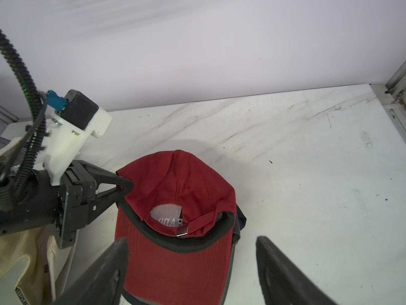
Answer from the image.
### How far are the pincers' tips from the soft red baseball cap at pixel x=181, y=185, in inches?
9.1 in

